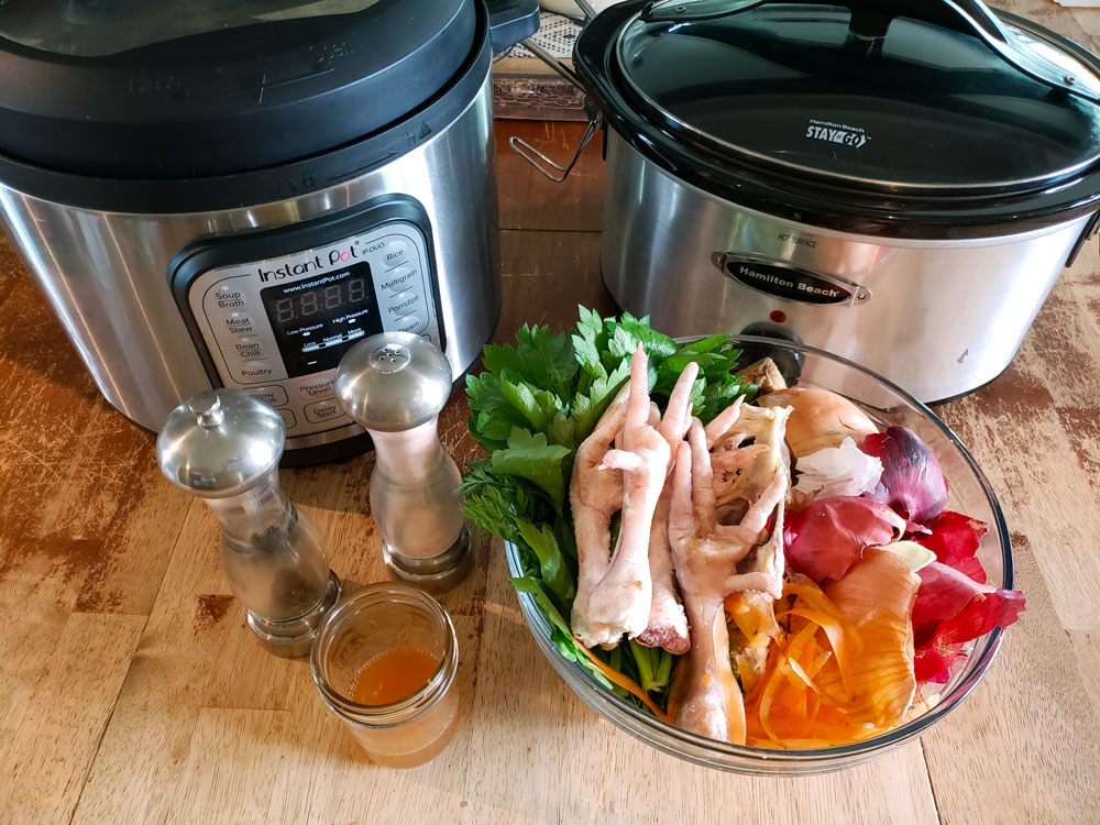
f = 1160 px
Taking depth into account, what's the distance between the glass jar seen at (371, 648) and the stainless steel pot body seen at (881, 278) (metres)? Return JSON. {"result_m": 0.341}
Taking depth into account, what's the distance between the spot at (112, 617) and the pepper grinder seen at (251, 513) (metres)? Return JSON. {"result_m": 0.139}
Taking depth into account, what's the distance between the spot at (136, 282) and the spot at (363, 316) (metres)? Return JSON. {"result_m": 0.117}
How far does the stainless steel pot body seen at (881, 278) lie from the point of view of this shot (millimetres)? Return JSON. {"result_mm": 637}
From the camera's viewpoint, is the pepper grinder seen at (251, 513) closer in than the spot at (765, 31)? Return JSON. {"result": true}
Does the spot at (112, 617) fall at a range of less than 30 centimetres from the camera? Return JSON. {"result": false}
